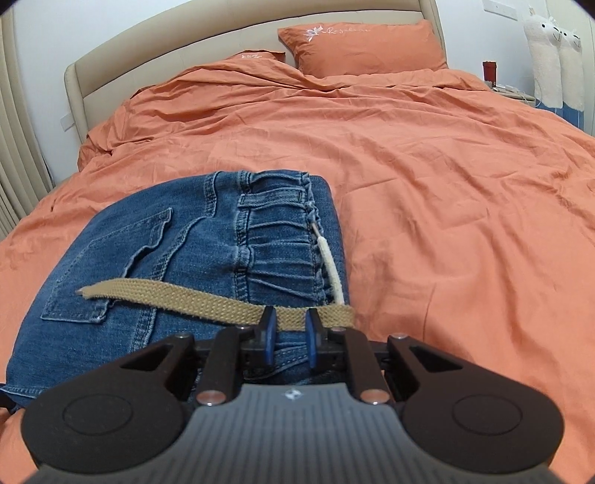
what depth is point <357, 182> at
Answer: about 27 cm
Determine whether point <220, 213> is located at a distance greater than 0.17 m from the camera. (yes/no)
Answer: yes
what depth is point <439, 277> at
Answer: about 15 cm
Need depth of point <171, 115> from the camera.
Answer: about 77 cm
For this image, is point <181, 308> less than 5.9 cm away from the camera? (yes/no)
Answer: no
